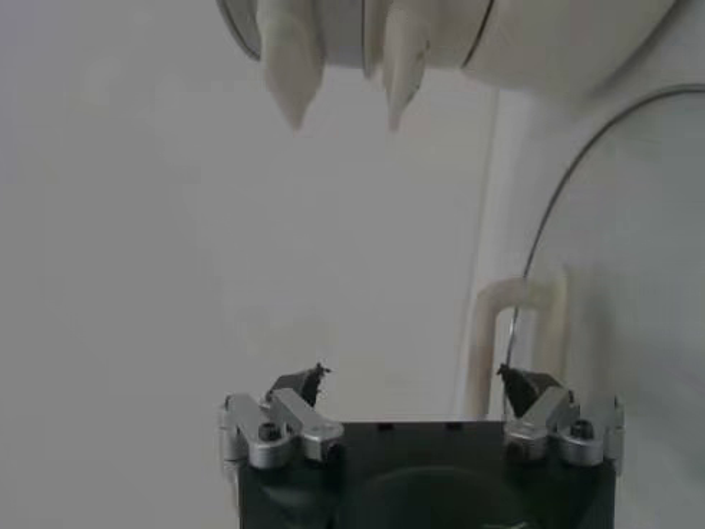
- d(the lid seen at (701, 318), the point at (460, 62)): 16.6 cm
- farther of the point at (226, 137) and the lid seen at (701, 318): The point at (226, 137)
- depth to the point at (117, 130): 58.5 cm
